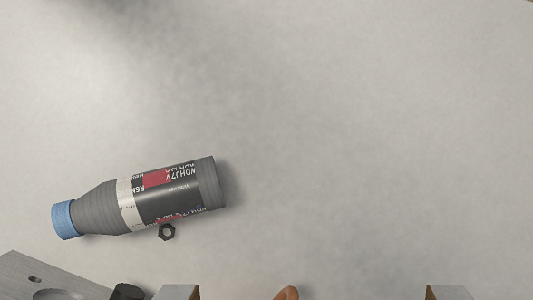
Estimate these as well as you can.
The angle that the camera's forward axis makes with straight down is 5°.
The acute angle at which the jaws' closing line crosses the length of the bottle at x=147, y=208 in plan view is 13°.
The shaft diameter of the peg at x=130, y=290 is 2.5 cm.
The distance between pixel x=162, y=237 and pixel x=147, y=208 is 4.9 cm.
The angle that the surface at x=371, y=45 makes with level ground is 0°.
